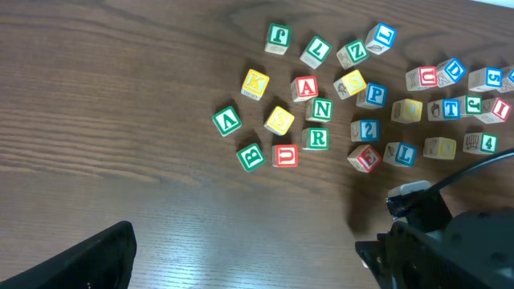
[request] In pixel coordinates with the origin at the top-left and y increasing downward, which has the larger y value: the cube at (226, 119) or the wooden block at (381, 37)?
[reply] the cube
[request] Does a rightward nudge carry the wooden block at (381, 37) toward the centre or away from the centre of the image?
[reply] away from the centre
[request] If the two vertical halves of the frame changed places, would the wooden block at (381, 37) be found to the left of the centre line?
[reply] yes
